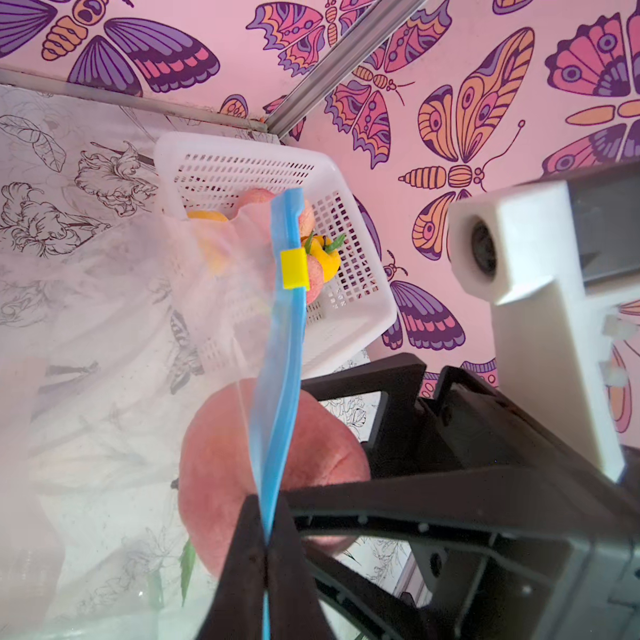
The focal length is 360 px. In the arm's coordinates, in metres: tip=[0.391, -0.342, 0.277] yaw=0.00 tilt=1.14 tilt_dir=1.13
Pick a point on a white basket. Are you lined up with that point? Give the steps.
White basket: at (207, 167)
Going straight down, the gripper lands at: (205, 517)
Error right in the picture ~ 0.066 m
Error up in the picture ~ 0.321 m
Picture right, in the arm's axes = (cos(yaw), sin(yaw)) = (cos(0.00), sin(0.00)) = (1.000, 0.000)
Picture up, in the arm's axes = (-sin(yaw), cos(yaw)) = (0.000, 1.000)
Move = error right * picture right + error up * picture up = 0.066 * (1.000, 0.000) + 0.321 * (0.000, 1.000) = (0.066, 0.321) m
New position = tip + move = (0.391, -0.342) + (0.066, 0.321) = (0.457, -0.021) m
Length of the move = sqrt(0.066**2 + 0.321**2) = 0.328 m
Lined up (within 0.02 m)? 0.328 >= 0.02, so no
